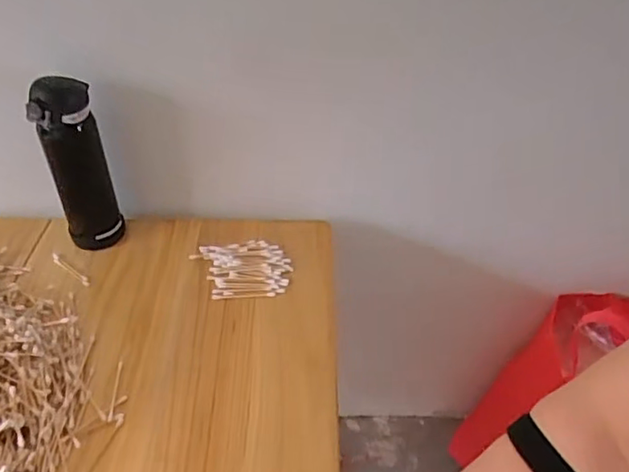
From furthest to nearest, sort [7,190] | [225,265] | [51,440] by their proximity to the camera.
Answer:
1. [7,190]
2. [225,265]
3. [51,440]

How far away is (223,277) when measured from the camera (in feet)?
2.21

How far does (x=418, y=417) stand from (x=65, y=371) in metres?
0.74

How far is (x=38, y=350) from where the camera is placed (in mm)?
538

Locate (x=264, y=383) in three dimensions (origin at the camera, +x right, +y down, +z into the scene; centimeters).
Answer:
(-5.1, 15.2, 57.9)

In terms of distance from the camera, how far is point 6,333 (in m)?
0.54

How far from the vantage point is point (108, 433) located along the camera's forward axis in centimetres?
52.6

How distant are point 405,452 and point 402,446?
1.1 cm

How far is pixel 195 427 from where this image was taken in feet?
1.78

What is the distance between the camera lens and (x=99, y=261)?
2.313 feet

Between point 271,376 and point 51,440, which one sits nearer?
point 51,440

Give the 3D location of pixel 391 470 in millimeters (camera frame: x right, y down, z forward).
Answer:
(142, 433, 1038)

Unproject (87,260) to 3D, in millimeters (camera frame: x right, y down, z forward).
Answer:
(-285, 31, 705)

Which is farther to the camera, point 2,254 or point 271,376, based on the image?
point 2,254

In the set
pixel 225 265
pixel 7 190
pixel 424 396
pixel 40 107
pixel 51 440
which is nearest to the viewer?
pixel 51 440

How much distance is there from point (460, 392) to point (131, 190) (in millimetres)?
720

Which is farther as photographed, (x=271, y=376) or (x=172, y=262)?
(x=172, y=262)

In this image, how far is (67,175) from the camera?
25.62 inches

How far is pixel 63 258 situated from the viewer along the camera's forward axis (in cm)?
69.5

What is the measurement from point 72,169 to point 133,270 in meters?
0.14

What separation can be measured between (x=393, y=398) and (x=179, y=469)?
640 mm

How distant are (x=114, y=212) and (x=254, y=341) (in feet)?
0.84

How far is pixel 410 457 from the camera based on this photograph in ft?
3.49
